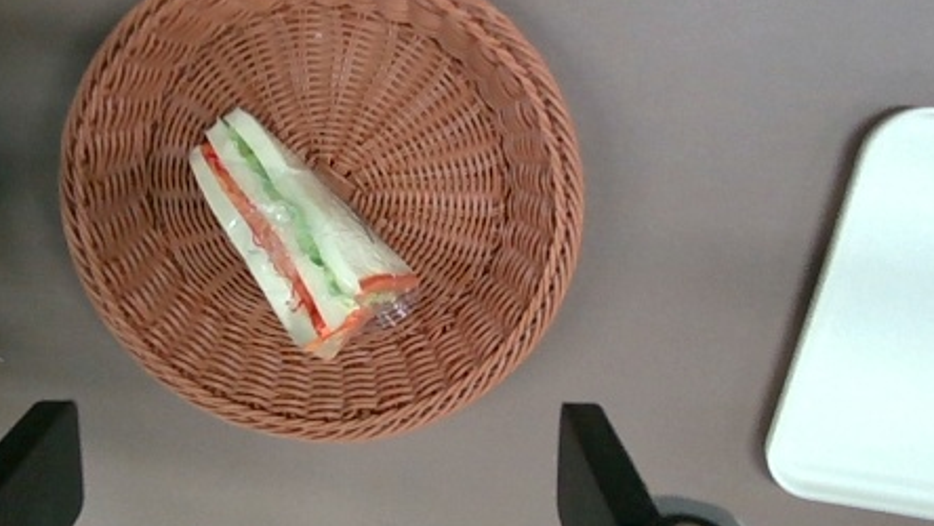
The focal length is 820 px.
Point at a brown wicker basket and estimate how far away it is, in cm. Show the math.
Location: (364, 55)
Opposite edges: (62, 189), (581, 189)
Size in pixels = 581 - 62 = 519 px
Physical size: about 28.9 cm
Depth = focal length * physical size / size in pixels = 820 * 28.9 / 519 = 45.7 cm
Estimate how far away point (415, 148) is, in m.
0.480
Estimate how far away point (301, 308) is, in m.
0.402
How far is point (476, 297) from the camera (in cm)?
50.0
